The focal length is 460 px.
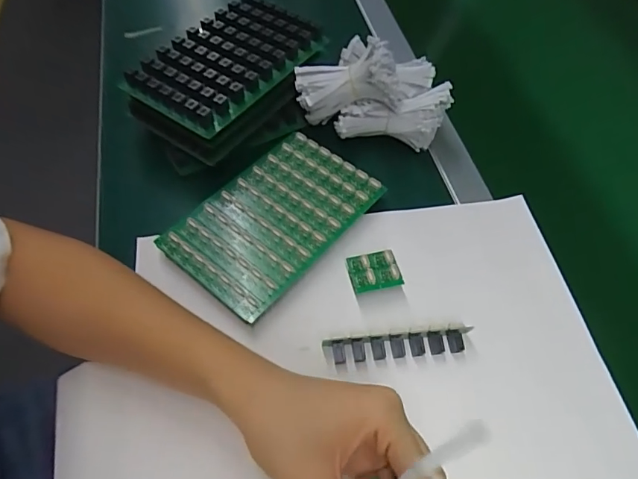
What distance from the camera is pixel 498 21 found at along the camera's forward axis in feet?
3.792

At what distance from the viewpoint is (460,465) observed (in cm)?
30.2

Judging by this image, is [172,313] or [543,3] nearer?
[172,313]

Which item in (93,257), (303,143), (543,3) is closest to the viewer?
(93,257)

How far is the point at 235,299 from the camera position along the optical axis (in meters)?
0.378

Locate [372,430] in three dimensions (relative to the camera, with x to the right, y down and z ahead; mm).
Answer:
(29, 103, 242)

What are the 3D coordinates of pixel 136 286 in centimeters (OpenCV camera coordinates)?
(-13.4, 3.5, 33.6)

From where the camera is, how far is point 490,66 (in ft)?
4.139

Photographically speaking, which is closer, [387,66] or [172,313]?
[172,313]

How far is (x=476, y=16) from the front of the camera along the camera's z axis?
1.209 meters

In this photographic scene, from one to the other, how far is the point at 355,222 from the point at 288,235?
0.068m

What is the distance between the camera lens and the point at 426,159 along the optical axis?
50.6 cm

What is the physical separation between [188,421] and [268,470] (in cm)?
11.5

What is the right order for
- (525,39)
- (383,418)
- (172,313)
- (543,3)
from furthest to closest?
(525,39), (543,3), (172,313), (383,418)

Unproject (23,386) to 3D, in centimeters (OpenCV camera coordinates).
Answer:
(-33.9, 16.9, 51.7)

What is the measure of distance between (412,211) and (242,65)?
0.219 meters

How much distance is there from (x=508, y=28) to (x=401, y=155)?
85.1 centimetres

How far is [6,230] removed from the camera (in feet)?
1.129

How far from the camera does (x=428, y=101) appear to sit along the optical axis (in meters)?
0.476

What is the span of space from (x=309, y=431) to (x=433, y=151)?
0.359 meters

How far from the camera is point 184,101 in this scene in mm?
421

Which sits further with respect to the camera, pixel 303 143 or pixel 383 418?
pixel 303 143

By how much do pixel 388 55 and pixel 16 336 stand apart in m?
0.551
